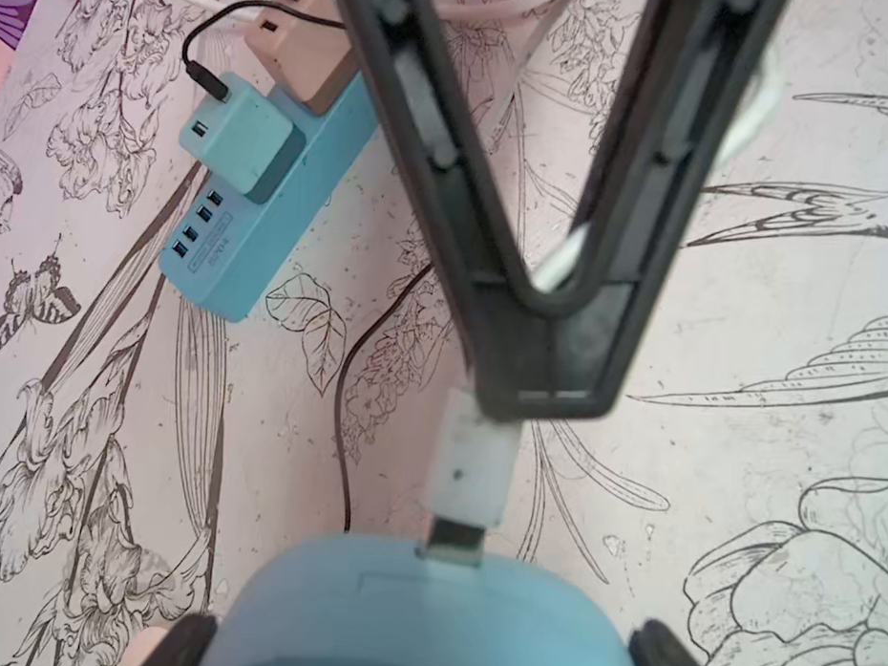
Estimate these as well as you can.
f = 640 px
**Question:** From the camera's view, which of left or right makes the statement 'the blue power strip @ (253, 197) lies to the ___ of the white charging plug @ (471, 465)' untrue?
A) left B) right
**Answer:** B

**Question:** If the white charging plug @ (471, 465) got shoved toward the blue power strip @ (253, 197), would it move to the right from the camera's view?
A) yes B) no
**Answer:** B

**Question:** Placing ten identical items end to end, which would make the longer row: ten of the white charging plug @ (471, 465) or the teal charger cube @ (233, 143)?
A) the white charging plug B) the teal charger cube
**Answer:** B

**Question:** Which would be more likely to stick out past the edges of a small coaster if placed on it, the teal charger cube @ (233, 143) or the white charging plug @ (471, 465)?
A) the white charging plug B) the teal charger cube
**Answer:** B

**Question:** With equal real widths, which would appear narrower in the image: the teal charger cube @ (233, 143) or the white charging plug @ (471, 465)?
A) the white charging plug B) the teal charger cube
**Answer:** B

